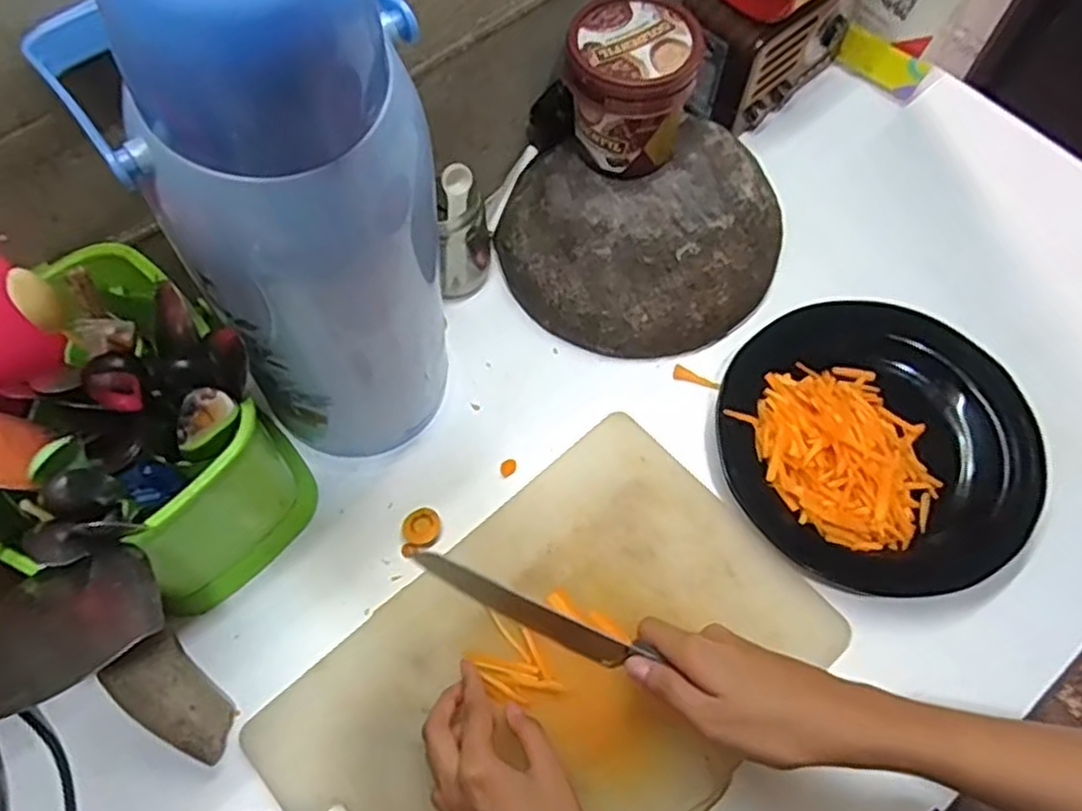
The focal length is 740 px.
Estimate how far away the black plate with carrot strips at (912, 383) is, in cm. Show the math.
Edges: (716, 448), (1046, 450)
Physical span ≈ 24.0 cm
Span in the image = √((1046 - 716)² + (450 - 448)²) = 330 px
Distance = focal length × physical span / span in the image = 740 × 24.0 / 330 = 53.8 cm
